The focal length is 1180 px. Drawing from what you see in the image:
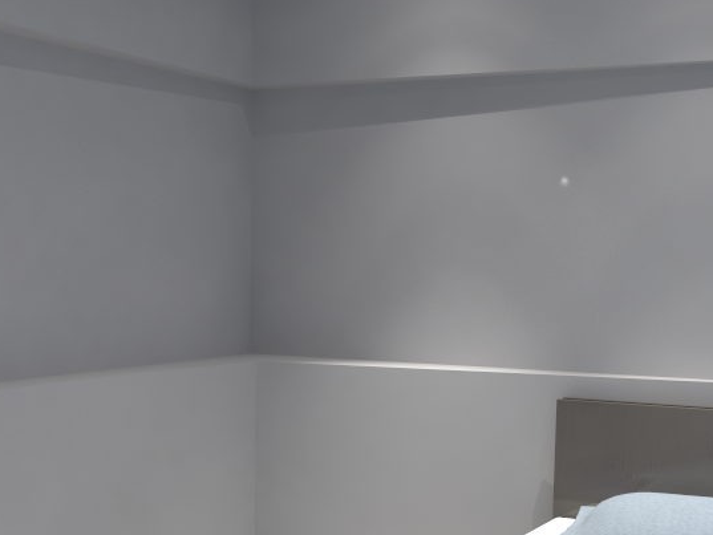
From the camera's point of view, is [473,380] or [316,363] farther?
[316,363]

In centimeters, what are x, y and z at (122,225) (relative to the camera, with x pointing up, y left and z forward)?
(15, 83, 430)

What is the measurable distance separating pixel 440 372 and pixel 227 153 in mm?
1287

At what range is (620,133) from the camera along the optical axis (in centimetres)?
418

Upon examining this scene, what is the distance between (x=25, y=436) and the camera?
12.1 feet

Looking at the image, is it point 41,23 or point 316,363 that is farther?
point 316,363

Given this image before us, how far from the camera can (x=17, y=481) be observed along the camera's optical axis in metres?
3.66

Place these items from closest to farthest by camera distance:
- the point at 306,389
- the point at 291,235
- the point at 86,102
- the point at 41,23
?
the point at 41,23, the point at 86,102, the point at 306,389, the point at 291,235

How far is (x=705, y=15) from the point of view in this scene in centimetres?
397

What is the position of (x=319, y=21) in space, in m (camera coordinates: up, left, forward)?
(0.97, 0.14, 4.68)

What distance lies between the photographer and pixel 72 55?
407 centimetres

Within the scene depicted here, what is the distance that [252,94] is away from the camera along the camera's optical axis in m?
4.97

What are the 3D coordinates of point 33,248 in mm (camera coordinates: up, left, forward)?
(59, 1045, 3929)

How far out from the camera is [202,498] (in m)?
4.37

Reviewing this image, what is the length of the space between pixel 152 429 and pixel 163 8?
1.50 m

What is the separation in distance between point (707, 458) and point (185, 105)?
7.67 ft

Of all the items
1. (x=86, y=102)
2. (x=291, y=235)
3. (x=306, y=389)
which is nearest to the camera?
(x=86, y=102)

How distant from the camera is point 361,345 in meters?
4.71

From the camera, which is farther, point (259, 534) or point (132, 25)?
point (259, 534)

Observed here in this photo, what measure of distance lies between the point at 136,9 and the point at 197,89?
532mm

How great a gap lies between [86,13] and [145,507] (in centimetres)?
168

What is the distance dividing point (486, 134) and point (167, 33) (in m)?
1.22

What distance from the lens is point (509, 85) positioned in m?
4.39
